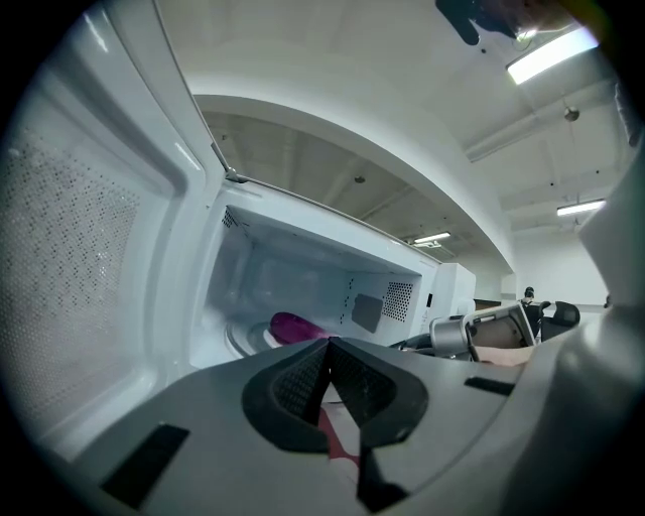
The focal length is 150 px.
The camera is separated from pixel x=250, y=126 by 193 cm.
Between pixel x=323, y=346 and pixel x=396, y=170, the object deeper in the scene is pixel x=396, y=170.
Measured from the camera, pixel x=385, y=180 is 252 cm away.
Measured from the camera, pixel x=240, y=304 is 34 cm away.
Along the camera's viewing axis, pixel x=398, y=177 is 137 cm out.
